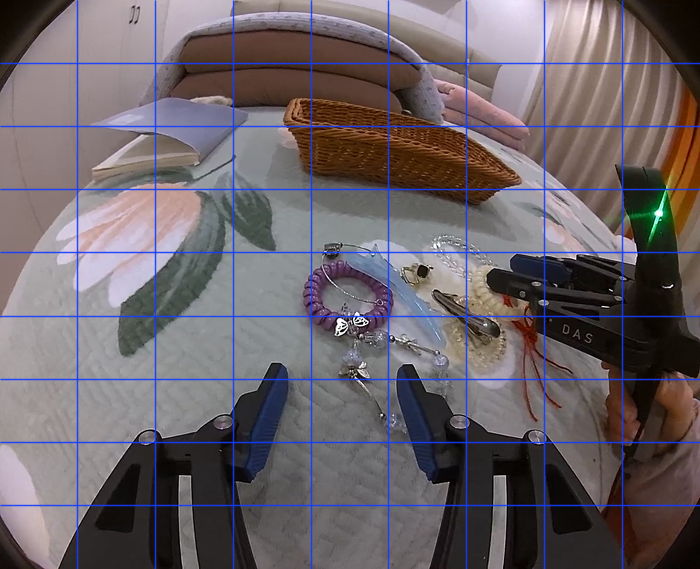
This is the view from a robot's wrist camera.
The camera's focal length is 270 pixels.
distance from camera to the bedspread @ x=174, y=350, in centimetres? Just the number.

12.0

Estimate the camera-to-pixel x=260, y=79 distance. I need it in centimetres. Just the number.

47.0

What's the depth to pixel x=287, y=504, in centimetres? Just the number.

8.6

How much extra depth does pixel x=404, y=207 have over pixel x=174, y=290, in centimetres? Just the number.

11.5

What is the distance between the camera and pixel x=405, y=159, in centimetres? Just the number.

24.8

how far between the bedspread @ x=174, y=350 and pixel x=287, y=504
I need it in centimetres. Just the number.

9.3

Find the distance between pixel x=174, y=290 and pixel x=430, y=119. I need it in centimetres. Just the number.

90.5

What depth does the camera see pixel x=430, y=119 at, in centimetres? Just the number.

71.4

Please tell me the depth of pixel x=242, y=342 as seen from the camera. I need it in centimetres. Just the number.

13.3

